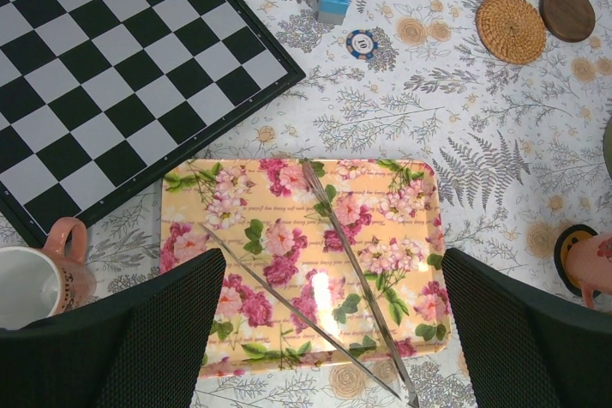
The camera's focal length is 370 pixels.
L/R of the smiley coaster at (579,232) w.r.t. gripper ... Right.
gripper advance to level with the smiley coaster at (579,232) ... 7.7 in.
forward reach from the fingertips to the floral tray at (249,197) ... 7.0 in.
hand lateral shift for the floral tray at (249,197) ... 3.7 in left.
